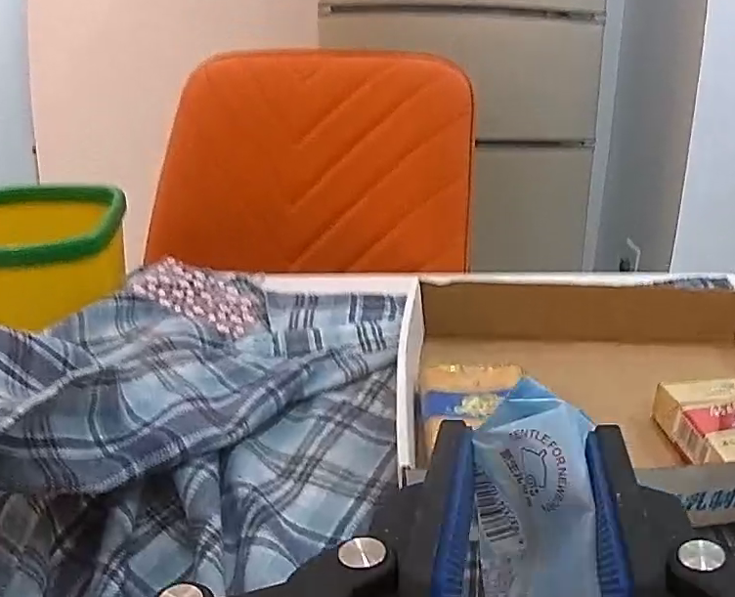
> Which of these two is further from the camera: the gold-blue pack near (467, 397), the light blue tissue pack near (540, 573)?
The more distant is the gold-blue pack.
> how far away is the red cigarette pack near (731, 421) from the camera in this shot
The camera is 25.4 cm from the red cigarette pack near (731, 421).
> Which is the closer of the two, point (572, 251) or the blue plaid cloth near (37, 465)?
The blue plaid cloth near (37, 465) is closest.
> Find the depth of point (304, 589).
7.0 cm or so.
